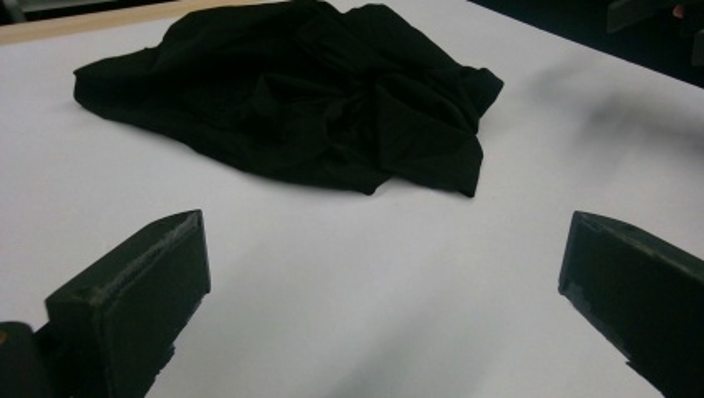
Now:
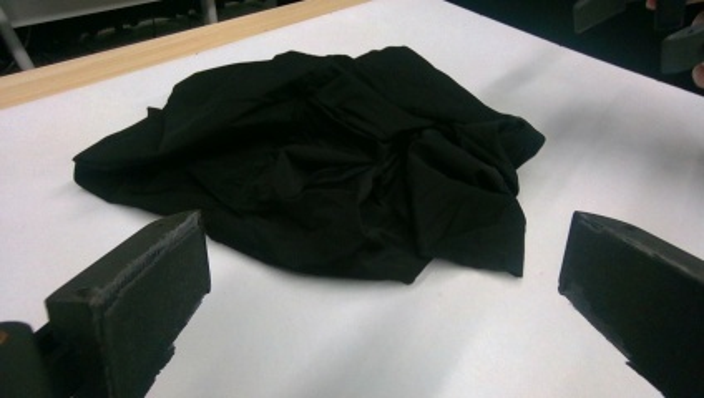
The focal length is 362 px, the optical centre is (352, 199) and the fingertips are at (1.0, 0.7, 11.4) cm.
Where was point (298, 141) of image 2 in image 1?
[276, 71]
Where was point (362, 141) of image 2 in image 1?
[336, 77]
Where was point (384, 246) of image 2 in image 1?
[348, 161]
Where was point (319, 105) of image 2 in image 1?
[298, 42]
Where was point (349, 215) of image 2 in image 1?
[316, 126]
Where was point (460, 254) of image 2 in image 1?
[419, 174]
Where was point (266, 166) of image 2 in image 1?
[249, 95]
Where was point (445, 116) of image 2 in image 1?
[414, 61]
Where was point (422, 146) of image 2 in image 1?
[388, 80]
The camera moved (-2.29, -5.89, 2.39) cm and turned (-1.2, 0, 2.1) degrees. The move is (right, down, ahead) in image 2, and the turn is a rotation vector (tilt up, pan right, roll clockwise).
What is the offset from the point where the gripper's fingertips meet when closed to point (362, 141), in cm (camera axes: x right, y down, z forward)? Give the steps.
Same point in image 1: (336, 77)
Lens distortion: small
With the camera's turn undone = (336, 77) rotated by (1.2, 0, -2.1) degrees = (331, 69)
Disparity in y = 69 − 141 = -72 px
Pixels from centre = 69 − 199 = -130 px
Depth = (focal length × move down − pixels from centre × move ahead) ÷ disparity = (362 × (-5.89) − (-130) × 2.39) ÷ (-72) = (-2132.18 − (-310.7)) ÷ (-72) = -1821.48 ÷ (-72) = 25.3 cm
Right of the camera = (x − centre x) × depth ÷ focal length = (362 − 352) × 25.3 ÷ 362 = 0.7 cm
Down from the camera = (y − centre y) × depth ÷ focal length = (141 − 199) × 25.3 ÷ 362 = -4.1 cm
Offset = (right, down, depth) − fingertips = (0.7, -4.1, 25.3) − (1.0, 0.7, 11.4) = (-0.3, -4.8, 13.9) cm
Between the fingers? no
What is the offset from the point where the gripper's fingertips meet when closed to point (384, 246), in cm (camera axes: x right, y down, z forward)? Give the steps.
Same point in image 1: (348, 161)
Lens distortion: small
With the camera's turn undone = (348, 161) rotated by (1.2, 0, -2.1) degrees = (346, 153)
Disparity in y = 153 − 246 = -93 px
Pixels from centre = 153 − 199 = -46 px
Depth = (focal length × move down − pixels from centre × move ahead) ÷ disparity = (362 × (-5.89) − (-46) × 2.39) ÷ (-93) = (-2132.18 − (-109.94)) ÷ (-93) = -2022.24 ÷ (-93) = 21.7 cm
Right of the camera = (x − centre x) × depth ÷ focal length = (384 − 352) × 21.7 ÷ 362 = 1.9 cm
Down from the camera = (y − centre y) × depth ÷ focal length = (246 − 199) × 21.7 ÷ 362 = 2.8 cm
Offset = (right, down, depth) − fingertips = (1.9, 2.8, 21.7) − (1.0, 0.7, 11.4) = (0.9, 2.1, 10.3) cm
Between the fingers? no
